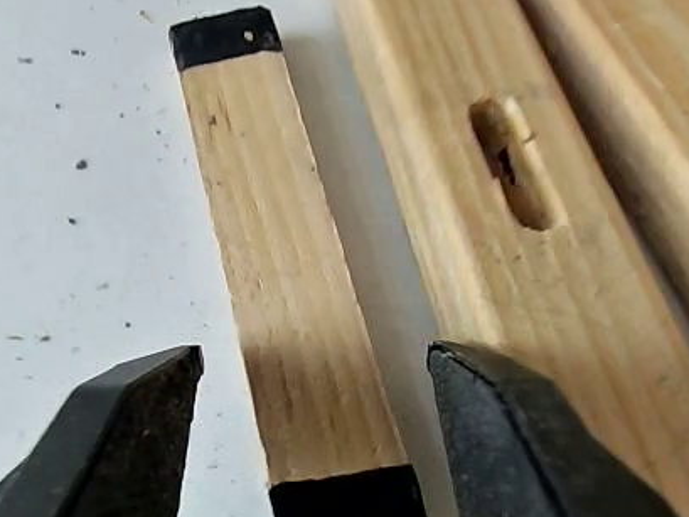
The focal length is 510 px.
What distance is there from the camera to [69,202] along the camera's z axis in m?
0.13

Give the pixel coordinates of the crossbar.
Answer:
(287, 310)

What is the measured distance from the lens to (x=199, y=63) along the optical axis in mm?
134

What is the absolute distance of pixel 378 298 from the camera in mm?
125

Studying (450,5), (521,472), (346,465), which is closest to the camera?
(521,472)

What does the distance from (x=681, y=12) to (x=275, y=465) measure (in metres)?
0.14

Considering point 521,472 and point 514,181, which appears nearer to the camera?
point 521,472

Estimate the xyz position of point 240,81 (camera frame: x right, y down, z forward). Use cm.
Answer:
(-2.7, -4.4, 13.3)

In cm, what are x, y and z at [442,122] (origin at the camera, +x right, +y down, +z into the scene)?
(2.1, -2.9, 11.7)

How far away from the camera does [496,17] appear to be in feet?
0.43

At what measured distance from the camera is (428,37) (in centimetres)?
12.8

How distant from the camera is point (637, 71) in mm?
126

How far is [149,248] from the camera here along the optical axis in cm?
12.5

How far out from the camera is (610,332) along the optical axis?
0.325 ft

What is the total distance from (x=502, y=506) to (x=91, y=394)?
0.06 meters

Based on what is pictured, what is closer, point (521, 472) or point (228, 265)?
point (521, 472)

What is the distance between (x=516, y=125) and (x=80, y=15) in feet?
0.43

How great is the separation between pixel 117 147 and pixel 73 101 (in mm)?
20
